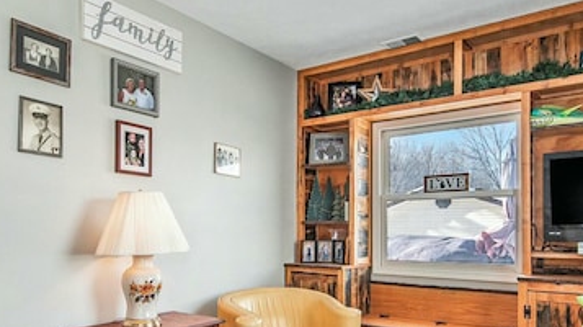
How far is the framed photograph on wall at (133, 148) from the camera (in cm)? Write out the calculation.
Edge pixels: (133, 122), (133, 175)
Actual size ≈ 31.4 cm
Size in the image = 175 − 122 = 53 px
Focal length ≈ 480 px
Depth = focal length × actual size / size in the image = 480 × 31.4 / 53 = 284.4 cm
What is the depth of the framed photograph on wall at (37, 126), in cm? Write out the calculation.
Edge pixels: (39, 100), (39, 155)
Actual size ≈ 27.7 cm
Size in the image = 155 − 100 = 55 px
Depth = focal length × actual size / size in the image = 480 × 27.7 / 55 = 241.7 cm
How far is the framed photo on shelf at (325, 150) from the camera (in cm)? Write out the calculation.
Edge pixels: (307, 148), (348, 148)
Actual size ≈ 35.8 cm
Size in the image = 348 − 307 = 41 px
Depth = focal length × actual size / size in the image = 480 × 35.8 / 41 = 419.1 cm
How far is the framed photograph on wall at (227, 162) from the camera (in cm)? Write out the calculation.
Edge pixels: (227, 144), (227, 176)
Actual size ≈ 23.7 cm
Size in the image = 176 − 144 = 32 px
Depth = focal length × actual size / size in the image = 480 × 23.7 / 32 = 355.5 cm
